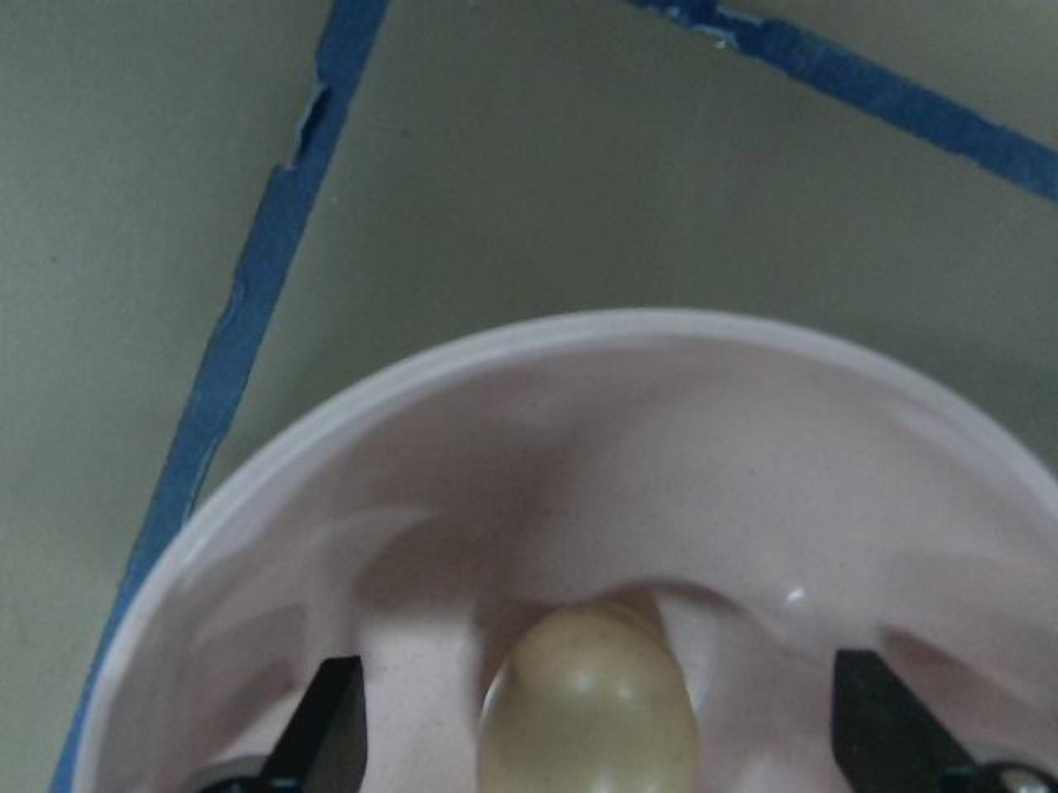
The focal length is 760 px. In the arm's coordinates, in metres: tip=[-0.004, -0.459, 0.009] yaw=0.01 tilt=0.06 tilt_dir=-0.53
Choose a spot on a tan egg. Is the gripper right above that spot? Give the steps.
Tan egg: at (586, 704)
Going straight down, the gripper lands at: (592, 673)
Offset right in the image ~ -0.004 m
Offset up in the image ~ 0.004 m
Image right, in the arm's axes = (cos(yaw), sin(yaw)) = (cos(0.01), sin(0.01)) = (1.000, 0.010)
Image up, in the arm's axes = (-sin(yaw), cos(yaw)) = (-0.010, 1.000)
Move = offset right * image right + offset up * image up = -0.004 * (1.000, 0.010) + 0.004 * (-0.010, 1.000) = (-0.004, 0.004) m
Goal = tip + move = (-0.004, -0.459) + (-0.004, 0.004) = (-0.008, -0.455) m
Distance to move = sqrt((-0.004)**2 + 0.004**2) = 0.006 m
Lined up (within 0.02 m)? 0.006 < 0.02, so yes
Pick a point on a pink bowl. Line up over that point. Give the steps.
Pink bowl: at (663, 413)
Going straight down, the gripper lands at: (592, 673)
Offset right in the image ~ 0.016 m
Offset up in the image ~ 0.054 m
Image right, in the arm's axes = (cos(yaw), sin(yaw)) = (cos(0.01), sin(0.01)) = (1.000, 0.010)
Image up, in the arm's axes = (-sin(yaw), cos(yaw)) = (-0.010, 1.000)
Move = offset right * image right + offset up * image up = 0.016 * (1.000, 0.010) + 0.054 * (-0.010, 1.000) = (0.015, 0.054) m
Goal = tip + move = (-0.004, -0.459) + (0.015, 0.054) = (0.011, -0.405) m
Distance to move = sqrt(0.015**2 + 0.054**2) = 0.056 m
Lined up before moving (within 0.02 m)? 0.056 >= 0.02, so no
